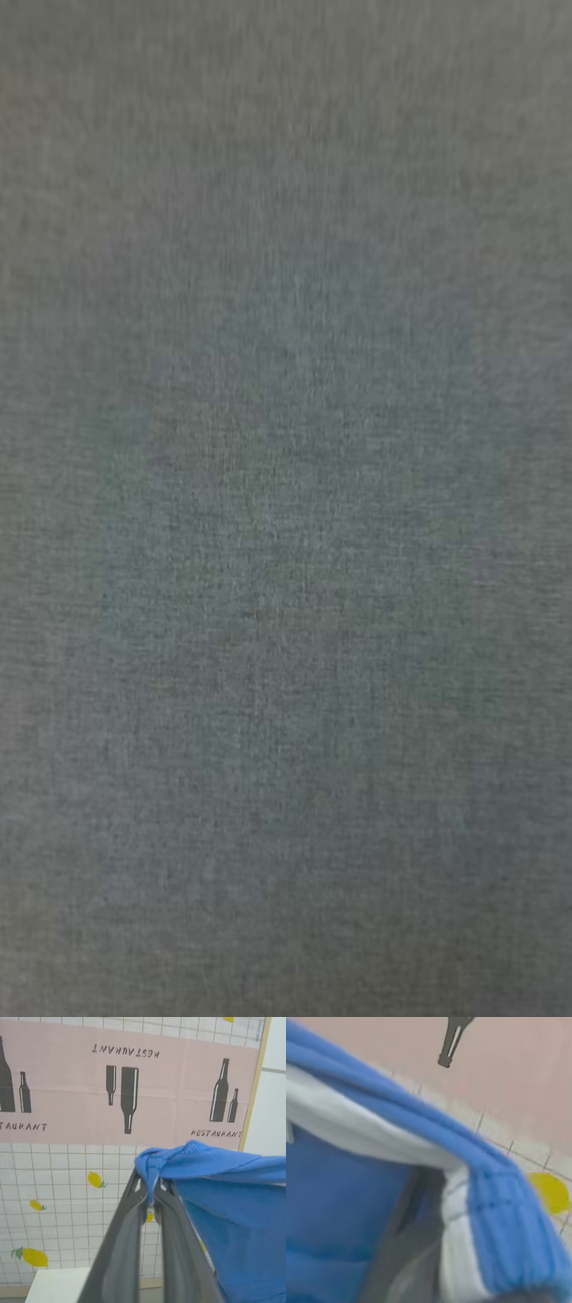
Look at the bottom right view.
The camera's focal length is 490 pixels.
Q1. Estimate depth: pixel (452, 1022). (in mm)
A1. 620 mm.

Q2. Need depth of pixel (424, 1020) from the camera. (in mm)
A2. 639 mm.

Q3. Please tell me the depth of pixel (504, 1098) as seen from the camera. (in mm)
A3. 606 mm.

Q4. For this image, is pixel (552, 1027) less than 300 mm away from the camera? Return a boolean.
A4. False

